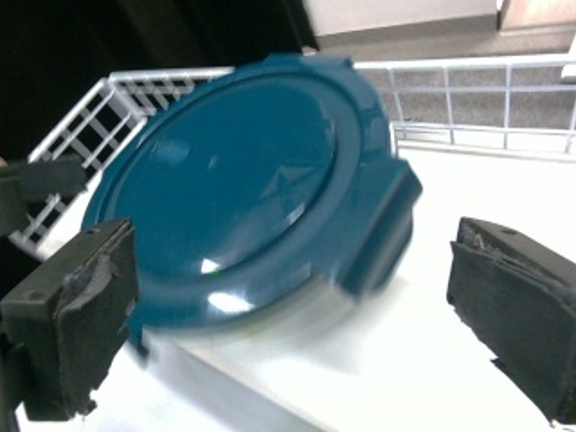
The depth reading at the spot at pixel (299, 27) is 186.2 centimeters.
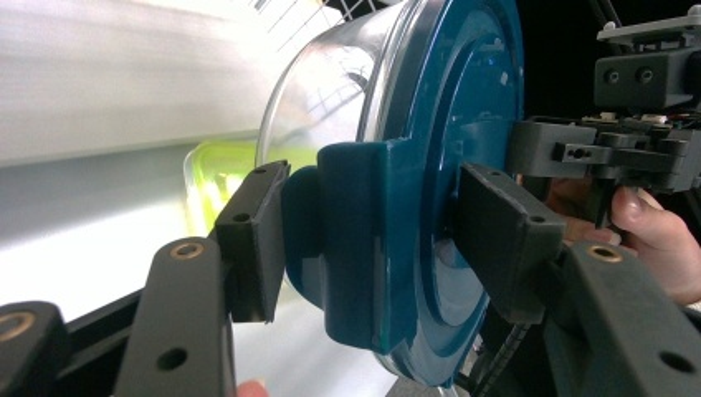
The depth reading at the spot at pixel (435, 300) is 11.7 centimeters.
